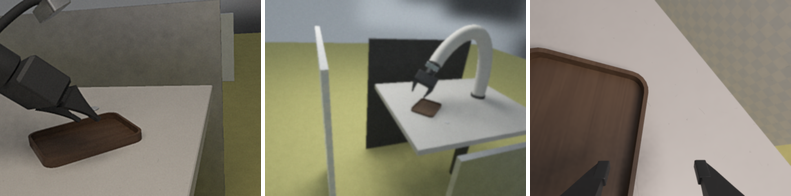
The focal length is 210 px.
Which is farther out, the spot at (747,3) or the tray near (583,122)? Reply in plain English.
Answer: The spot at (747,3) is further.
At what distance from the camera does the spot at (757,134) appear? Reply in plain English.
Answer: Looks like 26.7 cm.
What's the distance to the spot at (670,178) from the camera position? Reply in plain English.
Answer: Approximately 21.3 cm.
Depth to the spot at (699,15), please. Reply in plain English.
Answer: It's about 64.4 cm away.
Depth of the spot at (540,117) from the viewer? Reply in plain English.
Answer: Around 19.0 cm.
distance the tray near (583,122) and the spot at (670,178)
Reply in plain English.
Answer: Around 10.4 cm.
